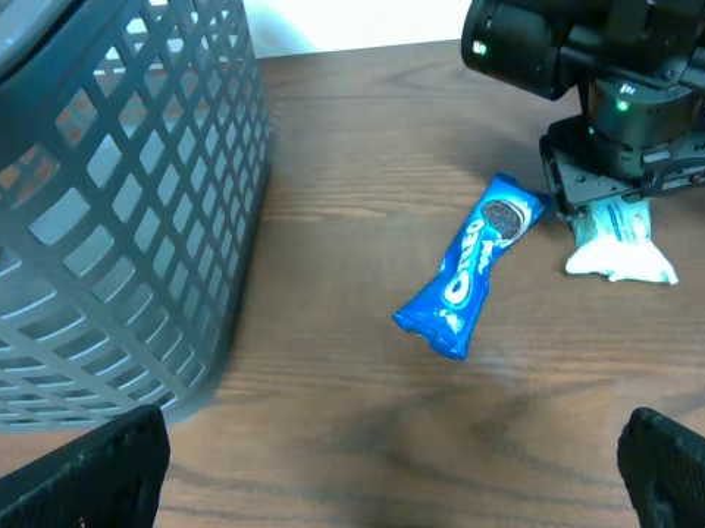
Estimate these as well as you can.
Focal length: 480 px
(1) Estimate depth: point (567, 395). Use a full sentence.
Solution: In camera coordinates, point (567, 395) has a depth of 0.328 m.
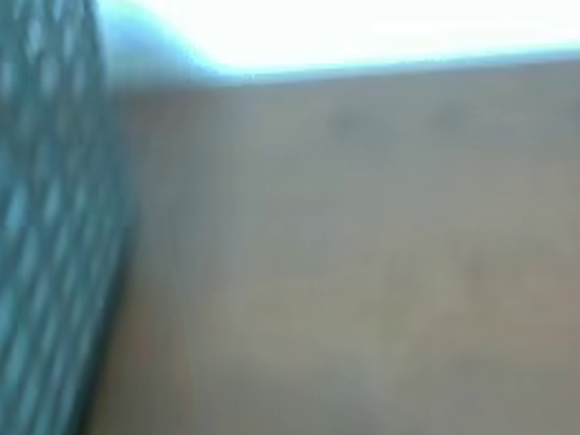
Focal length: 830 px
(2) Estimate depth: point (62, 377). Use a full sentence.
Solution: In camera coordinates, point (62, 377) has a depth of 0.413 m.
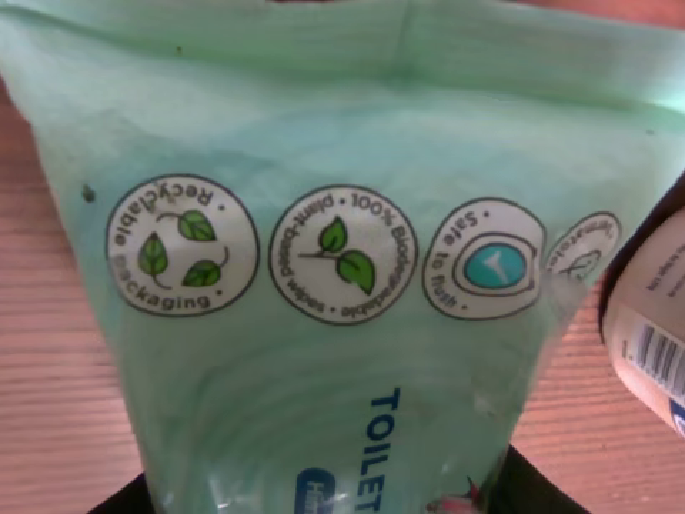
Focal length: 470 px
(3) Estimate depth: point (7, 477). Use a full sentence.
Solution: In camera coordinates, point (7, 477) has a depth of 0.116 m.
